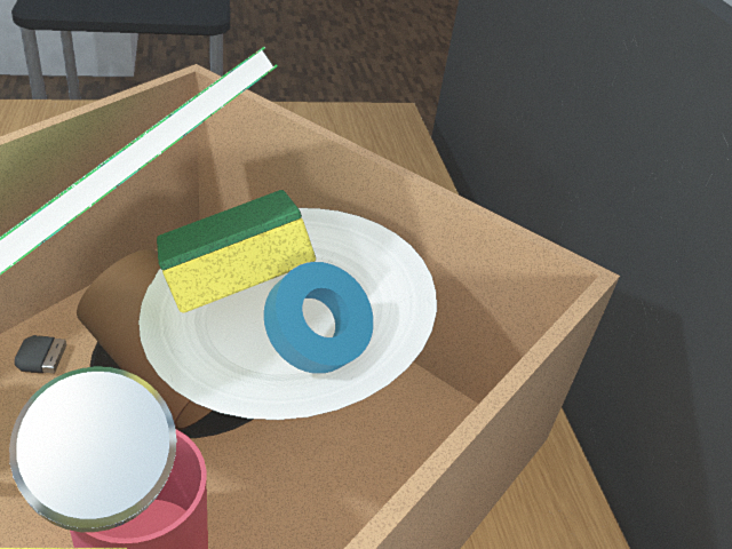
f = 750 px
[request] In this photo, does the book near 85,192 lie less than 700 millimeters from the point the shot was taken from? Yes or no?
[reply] Yes.
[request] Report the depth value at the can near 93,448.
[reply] 386 millimeters.
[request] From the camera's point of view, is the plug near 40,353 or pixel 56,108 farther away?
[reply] Pixel 56,108.
